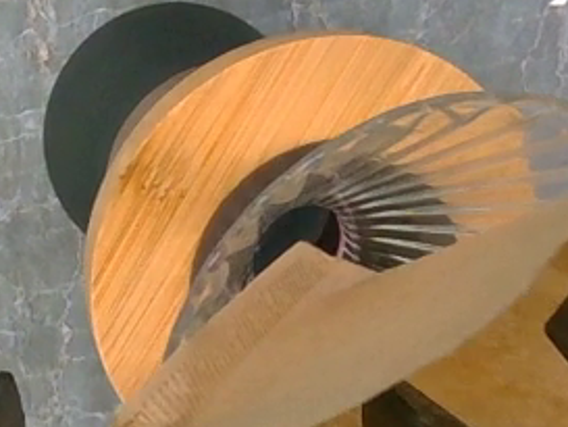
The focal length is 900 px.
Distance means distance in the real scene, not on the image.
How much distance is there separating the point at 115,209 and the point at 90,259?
1.2 centimetres

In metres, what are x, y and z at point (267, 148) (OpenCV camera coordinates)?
(-0.004, -0.012, 0.178)

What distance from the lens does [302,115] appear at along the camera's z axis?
0.18 meters

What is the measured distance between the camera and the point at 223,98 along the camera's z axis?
0.17 metres

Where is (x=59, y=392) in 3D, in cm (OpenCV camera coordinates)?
(-8.6, 6.8, 33.3)

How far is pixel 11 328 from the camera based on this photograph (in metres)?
0.32

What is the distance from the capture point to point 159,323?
0.18 meters

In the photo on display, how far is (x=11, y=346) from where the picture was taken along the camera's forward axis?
0.32 meters

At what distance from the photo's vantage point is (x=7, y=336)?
0.32 meters

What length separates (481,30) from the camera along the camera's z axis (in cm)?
35.0

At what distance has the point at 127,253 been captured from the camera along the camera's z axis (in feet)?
0.57
